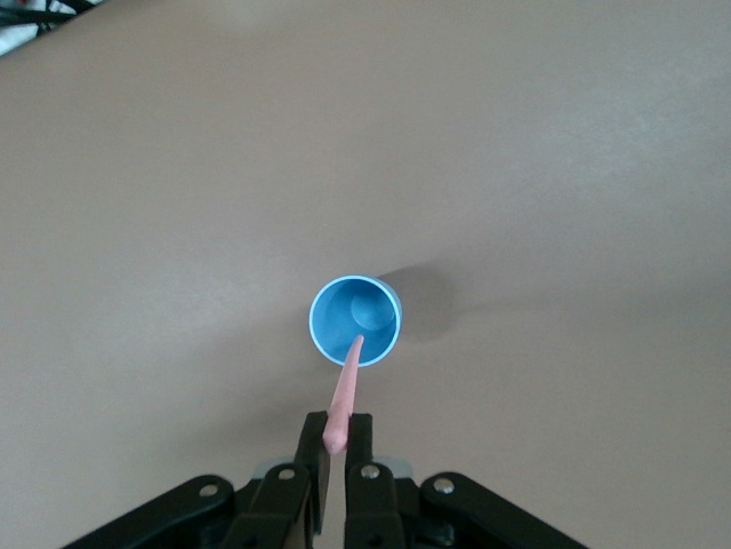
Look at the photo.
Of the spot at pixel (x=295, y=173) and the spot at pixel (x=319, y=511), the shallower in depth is the spot at pixel (x=319, y=511).
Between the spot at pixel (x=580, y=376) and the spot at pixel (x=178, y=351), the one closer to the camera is the spot at pixel (x=580, y=376).
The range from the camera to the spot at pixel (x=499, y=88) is 17.5 in.
